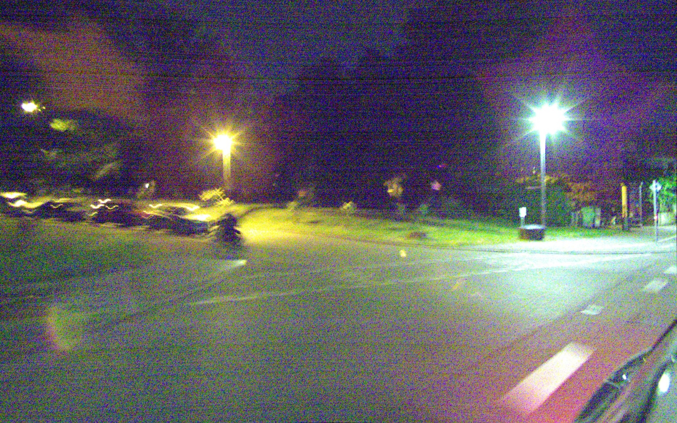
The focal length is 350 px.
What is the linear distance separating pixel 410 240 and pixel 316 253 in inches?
219

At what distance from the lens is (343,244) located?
14.5m

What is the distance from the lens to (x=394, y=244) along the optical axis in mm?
14655

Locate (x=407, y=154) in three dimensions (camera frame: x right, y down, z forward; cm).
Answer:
(607, -417, 2887)

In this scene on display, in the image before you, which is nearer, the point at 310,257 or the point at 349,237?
the point at 310,257

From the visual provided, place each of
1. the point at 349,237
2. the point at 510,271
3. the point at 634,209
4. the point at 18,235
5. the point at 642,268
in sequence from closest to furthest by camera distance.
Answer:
the point at 510,271 → the point at 642,268 → the point at 18,235 → the point at 349,237 → the point at 634,209

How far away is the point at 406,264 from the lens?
30.2 ft

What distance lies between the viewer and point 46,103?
928cm

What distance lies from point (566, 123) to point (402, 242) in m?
24.4

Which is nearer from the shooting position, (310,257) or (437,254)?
(310,257)

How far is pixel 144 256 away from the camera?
9.65 meters

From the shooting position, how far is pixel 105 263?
8365 millimetres

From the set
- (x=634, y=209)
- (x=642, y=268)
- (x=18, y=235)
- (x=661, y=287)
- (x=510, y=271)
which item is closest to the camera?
(x=661, y=287)

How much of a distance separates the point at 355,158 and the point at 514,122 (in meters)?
16.2

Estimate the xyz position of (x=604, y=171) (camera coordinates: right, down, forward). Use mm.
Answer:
(40106, -5081, 51787)

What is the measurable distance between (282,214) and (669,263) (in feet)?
71.1

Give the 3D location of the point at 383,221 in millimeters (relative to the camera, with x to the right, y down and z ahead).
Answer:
(3251, 862, 22893)

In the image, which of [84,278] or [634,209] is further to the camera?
[634,209]

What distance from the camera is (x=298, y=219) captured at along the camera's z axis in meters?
24.9

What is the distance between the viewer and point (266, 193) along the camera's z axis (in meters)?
68.0

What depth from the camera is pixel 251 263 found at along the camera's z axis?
9195 mm

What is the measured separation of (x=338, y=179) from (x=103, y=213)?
18.7 meters

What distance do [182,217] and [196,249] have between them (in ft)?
19.6
